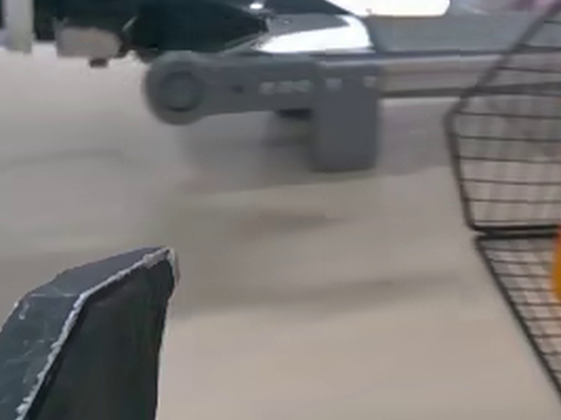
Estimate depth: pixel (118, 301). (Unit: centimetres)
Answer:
The camera is 8.5 cm from pixel (118, 301).
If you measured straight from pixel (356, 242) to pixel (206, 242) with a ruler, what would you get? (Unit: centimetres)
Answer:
Straight line: 7.5 cm.
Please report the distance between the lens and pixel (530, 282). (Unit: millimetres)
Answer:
The depth is 397 mm.
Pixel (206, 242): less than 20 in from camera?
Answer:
Yes
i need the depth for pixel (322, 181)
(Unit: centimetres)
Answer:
48.1 cm, roughly.
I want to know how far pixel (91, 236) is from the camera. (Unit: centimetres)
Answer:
Its depth is about 41.9 cm.
